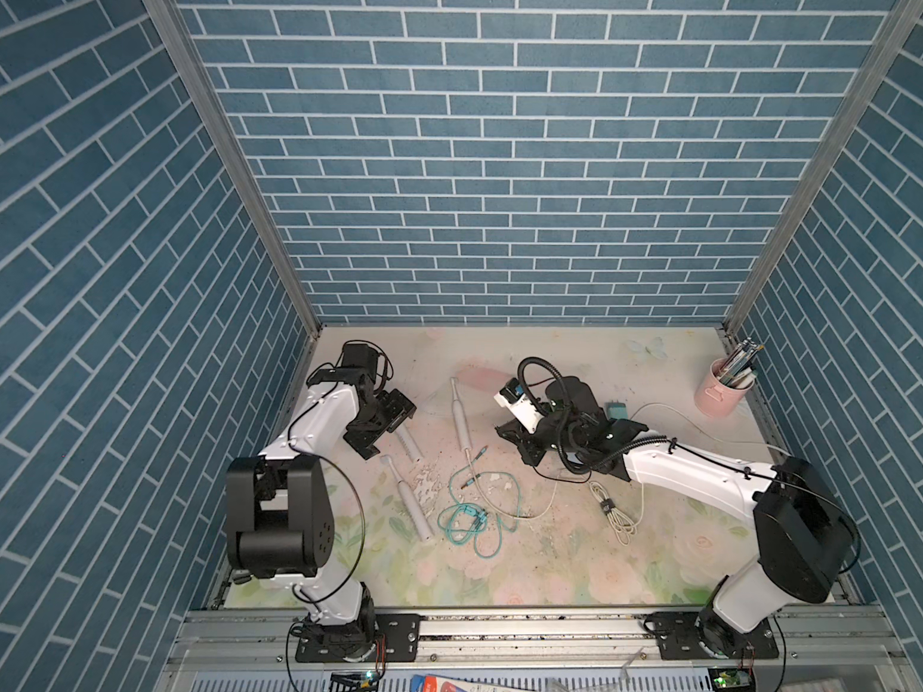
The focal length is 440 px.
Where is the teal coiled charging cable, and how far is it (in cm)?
(458, 520), 88.8 cm
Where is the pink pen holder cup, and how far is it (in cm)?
(712, 398), 100.2 cm
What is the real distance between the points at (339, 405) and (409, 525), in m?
0.386
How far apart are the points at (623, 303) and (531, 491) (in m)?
0.593
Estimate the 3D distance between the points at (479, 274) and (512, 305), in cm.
13.7
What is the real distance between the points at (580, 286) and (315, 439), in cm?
82.7
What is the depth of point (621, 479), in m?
0.635
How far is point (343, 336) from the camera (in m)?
1.223
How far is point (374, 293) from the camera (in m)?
1.191
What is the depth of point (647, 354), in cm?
118.3
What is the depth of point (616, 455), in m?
0.596
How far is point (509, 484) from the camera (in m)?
0.937
